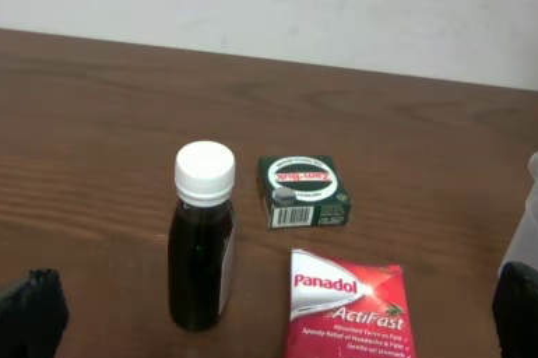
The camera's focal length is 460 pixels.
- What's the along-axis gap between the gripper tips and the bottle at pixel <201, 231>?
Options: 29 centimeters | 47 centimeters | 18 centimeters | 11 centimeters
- 11 centimeters
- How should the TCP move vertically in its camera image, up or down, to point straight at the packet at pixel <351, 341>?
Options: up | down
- down
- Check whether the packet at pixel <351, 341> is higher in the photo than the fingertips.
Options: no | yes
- no
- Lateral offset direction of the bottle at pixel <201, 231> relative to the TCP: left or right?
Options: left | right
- left
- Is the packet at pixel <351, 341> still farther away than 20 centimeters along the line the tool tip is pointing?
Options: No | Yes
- No
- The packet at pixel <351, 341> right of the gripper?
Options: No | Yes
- Yes
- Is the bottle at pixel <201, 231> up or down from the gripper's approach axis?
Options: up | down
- down
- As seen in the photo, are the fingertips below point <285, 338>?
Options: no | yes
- no
